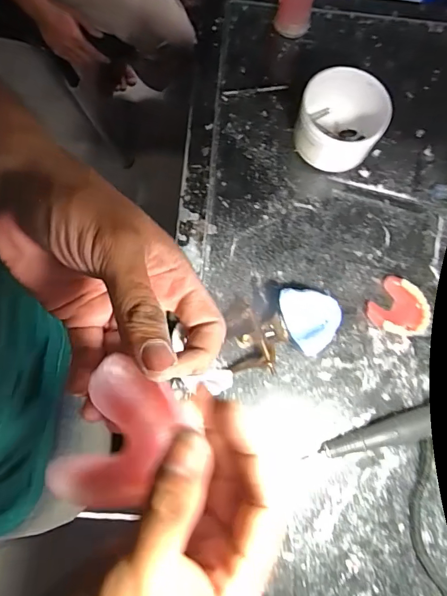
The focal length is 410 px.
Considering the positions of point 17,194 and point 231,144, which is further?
point 231,144

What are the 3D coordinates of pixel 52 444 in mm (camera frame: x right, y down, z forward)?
(-174, 149, 419)

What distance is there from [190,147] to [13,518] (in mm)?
420

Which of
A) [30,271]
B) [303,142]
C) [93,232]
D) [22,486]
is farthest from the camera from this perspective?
[303,142]

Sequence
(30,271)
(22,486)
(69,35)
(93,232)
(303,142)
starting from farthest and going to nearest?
(69,35) → (303,142) → (22,486) → (30,271) → (93,232)

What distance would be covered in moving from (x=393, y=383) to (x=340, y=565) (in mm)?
179

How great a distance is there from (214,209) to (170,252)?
255 mm

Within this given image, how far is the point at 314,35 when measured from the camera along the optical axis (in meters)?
0.51

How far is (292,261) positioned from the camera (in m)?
0.45

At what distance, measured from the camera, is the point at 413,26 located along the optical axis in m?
0.52

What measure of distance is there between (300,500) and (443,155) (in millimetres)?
414

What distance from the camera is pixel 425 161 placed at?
0.48m

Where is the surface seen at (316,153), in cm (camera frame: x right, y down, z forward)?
(10.2, -15.8, 45.1)

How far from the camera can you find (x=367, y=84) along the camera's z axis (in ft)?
1.45

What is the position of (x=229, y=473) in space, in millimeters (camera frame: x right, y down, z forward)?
(3, 85, 198)

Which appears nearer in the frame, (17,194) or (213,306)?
(17,194)

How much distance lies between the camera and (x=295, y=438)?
1.339ft

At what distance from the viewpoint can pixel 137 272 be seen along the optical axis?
181 millimetres

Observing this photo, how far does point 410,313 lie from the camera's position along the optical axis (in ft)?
1.41

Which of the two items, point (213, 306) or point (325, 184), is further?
point (325, 184)

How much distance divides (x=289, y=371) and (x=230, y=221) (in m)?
0.17

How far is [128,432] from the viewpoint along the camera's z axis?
0.17 m

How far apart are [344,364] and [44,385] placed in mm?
301
